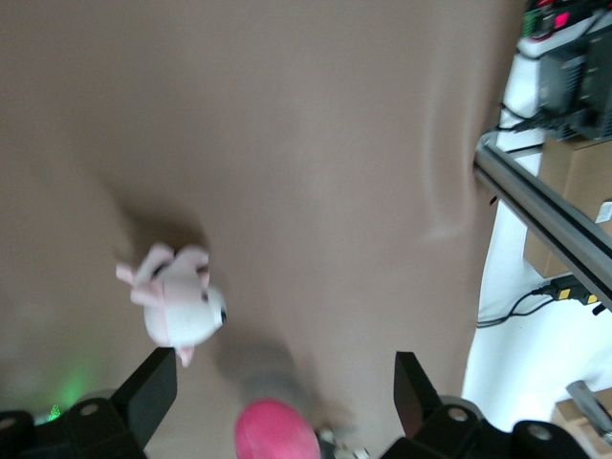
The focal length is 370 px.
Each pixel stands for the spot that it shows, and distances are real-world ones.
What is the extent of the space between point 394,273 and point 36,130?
0.605m

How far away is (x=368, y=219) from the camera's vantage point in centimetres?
62.1

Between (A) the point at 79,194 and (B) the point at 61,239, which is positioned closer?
(A) the point at 79,194

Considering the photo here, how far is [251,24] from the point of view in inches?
16.38

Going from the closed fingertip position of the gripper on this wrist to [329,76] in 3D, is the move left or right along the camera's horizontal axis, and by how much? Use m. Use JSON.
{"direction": "right", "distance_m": 0.036}

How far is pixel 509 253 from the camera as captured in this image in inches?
28.70

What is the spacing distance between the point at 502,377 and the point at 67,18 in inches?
48.36

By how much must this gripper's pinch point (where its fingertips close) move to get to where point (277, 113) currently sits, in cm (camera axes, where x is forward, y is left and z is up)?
(32.1, 3.0, 22.0)

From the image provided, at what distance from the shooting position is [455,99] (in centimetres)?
50.2

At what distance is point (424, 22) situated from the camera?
0.435 m

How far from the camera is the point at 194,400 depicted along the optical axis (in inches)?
36.25

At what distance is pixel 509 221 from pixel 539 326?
0.407 metres

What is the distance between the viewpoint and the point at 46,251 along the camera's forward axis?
581 millimetres

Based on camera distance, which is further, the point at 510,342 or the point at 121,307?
the point at 510,342

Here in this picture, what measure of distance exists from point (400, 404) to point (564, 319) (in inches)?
38.65

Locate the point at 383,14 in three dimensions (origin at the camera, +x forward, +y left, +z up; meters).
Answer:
(0.425, -0.087, 0.253)

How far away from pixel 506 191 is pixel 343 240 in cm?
26.2

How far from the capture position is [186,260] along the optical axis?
563 mm

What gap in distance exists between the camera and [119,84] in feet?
1.444

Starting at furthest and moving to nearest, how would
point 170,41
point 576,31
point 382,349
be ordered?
1. point 382,349
2. point 576,31
3. point 170,41

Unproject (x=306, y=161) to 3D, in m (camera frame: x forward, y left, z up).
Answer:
(0.535, 0.003, 0.104)

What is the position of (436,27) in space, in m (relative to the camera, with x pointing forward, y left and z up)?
(0.439, -0.153, 0.247)

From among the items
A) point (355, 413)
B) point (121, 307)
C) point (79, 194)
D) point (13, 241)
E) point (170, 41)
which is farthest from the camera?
point (355, 413)

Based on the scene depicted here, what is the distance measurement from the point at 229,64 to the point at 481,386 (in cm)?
108.9

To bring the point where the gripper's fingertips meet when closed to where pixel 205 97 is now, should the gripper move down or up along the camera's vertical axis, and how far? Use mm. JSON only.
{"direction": "up", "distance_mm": 233}

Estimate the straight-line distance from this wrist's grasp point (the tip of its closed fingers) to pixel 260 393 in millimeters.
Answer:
855
